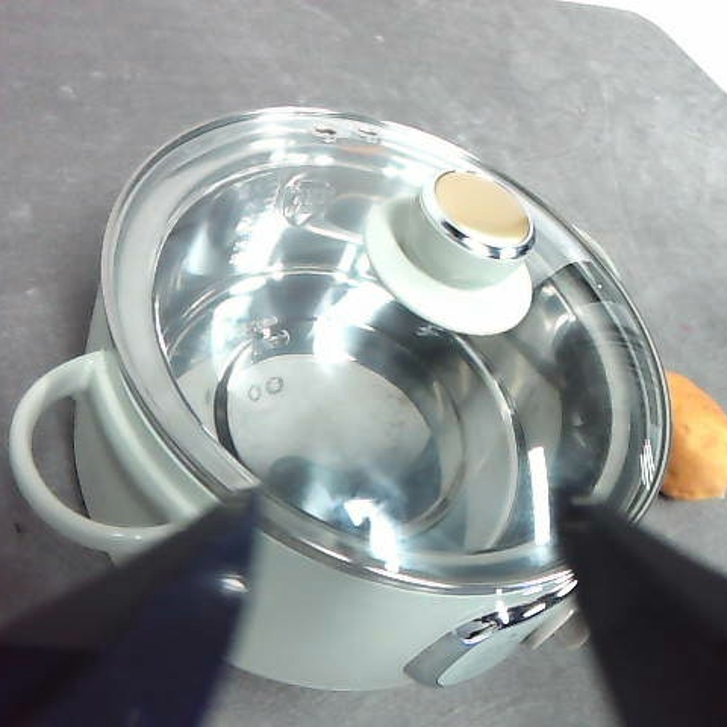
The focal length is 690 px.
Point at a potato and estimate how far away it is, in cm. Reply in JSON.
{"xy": [702, 465], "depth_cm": 45.3}
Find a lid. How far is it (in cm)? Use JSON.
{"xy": [361, 326], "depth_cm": 38.5}
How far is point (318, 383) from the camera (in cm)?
37.7
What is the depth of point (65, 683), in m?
0.069
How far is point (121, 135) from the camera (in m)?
0.476
